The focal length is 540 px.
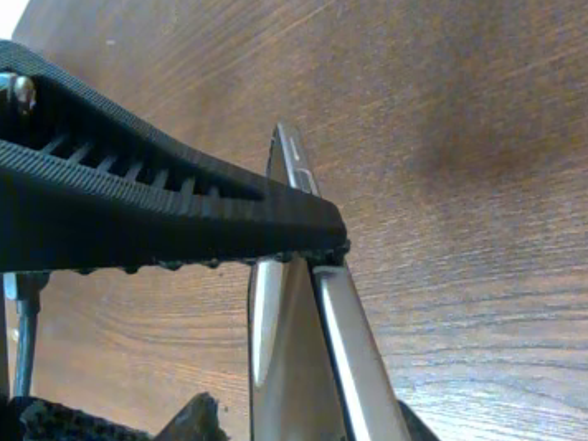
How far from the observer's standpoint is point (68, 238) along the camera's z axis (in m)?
0.073

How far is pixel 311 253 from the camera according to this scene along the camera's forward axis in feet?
0.321

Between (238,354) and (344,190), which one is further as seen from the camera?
(238,354)

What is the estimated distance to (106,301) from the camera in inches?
19.39

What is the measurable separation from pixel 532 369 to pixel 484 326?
0.021 m

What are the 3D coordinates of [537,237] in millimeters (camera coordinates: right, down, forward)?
(79, 5, 171)

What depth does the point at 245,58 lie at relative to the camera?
30.3 centimetres

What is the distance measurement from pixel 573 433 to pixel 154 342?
0.315m

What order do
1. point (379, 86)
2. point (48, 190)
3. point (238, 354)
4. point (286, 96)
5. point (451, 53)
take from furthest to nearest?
point (238, 354)
point (286, 96)
point (379, 86)
point (451, 53)
point (48, 190)

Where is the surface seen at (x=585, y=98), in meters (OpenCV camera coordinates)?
(0.087, -0.037, 0.159)

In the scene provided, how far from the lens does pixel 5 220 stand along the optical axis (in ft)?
0.227

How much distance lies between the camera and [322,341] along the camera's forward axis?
8.7 cm

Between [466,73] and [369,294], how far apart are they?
0.322 feet

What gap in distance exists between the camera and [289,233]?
91mm

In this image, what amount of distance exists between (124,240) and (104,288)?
44.9 centimetres

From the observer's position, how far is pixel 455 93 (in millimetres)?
195

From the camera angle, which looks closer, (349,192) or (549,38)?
(549,38)

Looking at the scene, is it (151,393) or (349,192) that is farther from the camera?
(151,393)

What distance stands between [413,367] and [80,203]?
0.171 metres

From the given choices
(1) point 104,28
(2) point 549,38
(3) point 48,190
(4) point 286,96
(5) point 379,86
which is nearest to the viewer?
(3) point 48,190

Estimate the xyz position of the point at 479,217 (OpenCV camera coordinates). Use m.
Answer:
(0.066, -0.001, 0.188)

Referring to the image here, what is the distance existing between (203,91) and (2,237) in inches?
11.21

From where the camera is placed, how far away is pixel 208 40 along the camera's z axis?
0.334 metres
